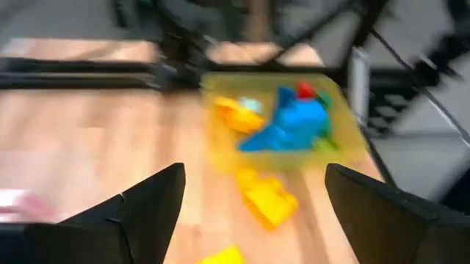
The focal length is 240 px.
The distance separating the yellow tray @ <233, 85> from the fingertips is 39.0 cm.
